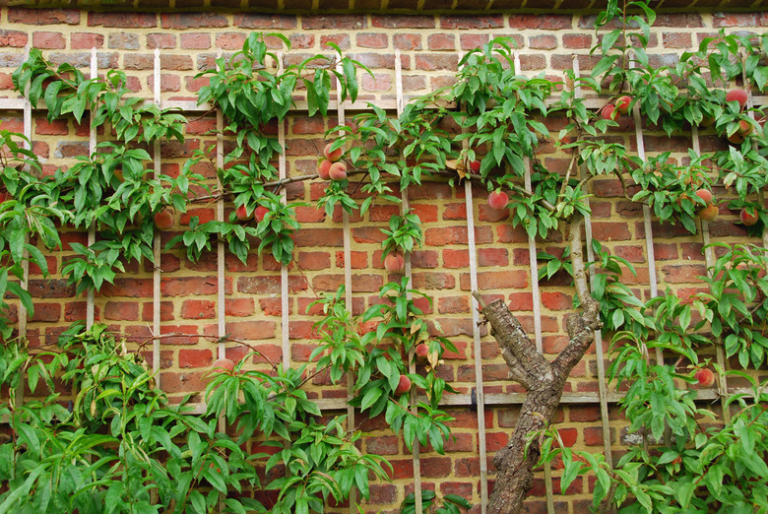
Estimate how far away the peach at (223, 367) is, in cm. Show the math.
Edges: (210, 367), (234, 364)
Physical size ≈ 7.2 cm
Apparent size = √((234 − 210)² + (367 − 364)²) = 24 px
Focal length ≈ 920 px
Distance from the camera = focal length × physical size / apparent size = 920 × 7.2 / 24 = 276.0 cm
